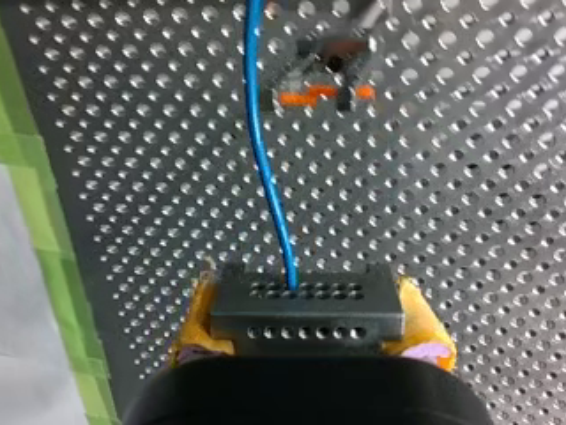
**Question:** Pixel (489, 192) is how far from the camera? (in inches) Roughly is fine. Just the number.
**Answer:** 13

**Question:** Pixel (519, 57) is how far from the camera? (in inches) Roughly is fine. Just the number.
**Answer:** 12

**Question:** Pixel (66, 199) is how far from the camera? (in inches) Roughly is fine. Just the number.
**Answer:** 17

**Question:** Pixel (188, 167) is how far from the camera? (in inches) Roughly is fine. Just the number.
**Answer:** 15

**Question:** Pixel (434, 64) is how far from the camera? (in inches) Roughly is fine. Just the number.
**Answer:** 12

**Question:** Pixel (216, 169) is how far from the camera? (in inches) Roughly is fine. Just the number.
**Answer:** 15

